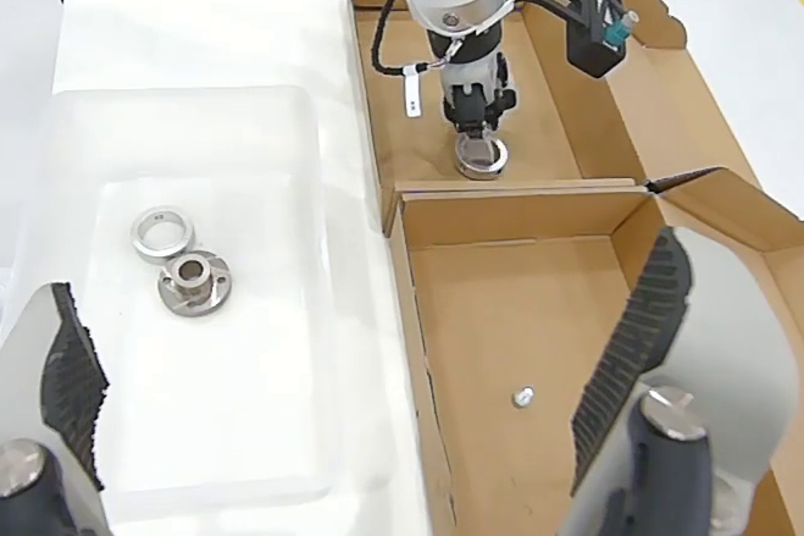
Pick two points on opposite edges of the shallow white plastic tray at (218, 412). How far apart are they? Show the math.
Physical span ≈ 30.4 cm
Opposite edges: (162, 89), (177, 511)
Span in pixels = √((177 - 162)² + (511 - 89)²) = 422 px
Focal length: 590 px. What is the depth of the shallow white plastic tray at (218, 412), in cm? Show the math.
Distance = focal length · physical span / span in pixels = 590 · 30.4 / 422 = 42.5 cm
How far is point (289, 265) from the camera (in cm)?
49.0
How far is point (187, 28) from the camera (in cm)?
62.3
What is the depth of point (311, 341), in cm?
45.8
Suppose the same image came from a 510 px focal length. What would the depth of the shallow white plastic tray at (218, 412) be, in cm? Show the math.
Distance = focal length · physical span / span in pixels = 510 · 30.4 / 422 = 36.7 cm
